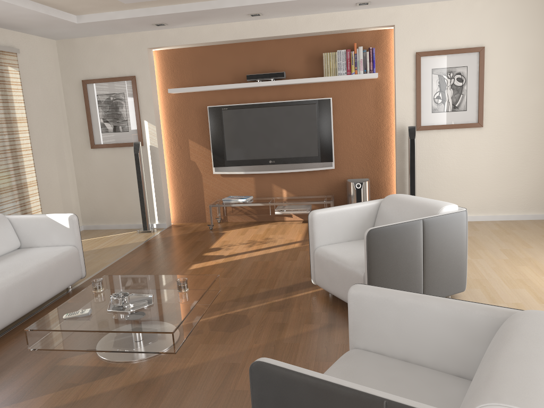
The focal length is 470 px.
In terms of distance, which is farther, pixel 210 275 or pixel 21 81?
pixel 21 81

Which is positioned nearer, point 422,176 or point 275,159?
point 422,176

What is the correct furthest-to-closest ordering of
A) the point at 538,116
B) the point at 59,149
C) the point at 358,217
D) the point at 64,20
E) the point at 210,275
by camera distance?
the point at 59,149 > the point at 538,116 > the point at 64,20 > the point at 358,217 > the point at 210,275

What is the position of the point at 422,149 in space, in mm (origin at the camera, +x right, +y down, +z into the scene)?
(1780, -650, 5569)

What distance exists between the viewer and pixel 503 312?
67.9 inches

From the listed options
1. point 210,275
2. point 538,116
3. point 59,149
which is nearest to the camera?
point 210,275

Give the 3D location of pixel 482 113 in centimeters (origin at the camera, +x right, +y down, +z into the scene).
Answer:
(239, -103, 536)

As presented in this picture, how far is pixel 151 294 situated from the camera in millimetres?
3113

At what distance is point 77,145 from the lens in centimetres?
629

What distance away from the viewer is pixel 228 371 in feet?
8.79

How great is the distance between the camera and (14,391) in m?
2.61

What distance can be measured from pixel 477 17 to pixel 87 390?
5.20 metres

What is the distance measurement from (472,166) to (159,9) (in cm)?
392

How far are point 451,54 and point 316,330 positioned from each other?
3765 mm

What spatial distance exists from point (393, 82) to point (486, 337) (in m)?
4.46

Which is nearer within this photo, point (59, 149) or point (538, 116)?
point (538, 116)

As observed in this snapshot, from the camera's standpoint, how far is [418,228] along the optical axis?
10.4 ft

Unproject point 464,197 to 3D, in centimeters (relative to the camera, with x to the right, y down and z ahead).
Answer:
(228, -7, 560)

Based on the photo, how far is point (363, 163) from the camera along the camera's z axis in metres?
5.96

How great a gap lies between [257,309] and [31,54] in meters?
4.29

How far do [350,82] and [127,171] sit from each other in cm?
311

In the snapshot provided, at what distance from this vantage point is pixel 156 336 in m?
2.77

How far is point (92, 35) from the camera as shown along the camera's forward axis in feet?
19.3
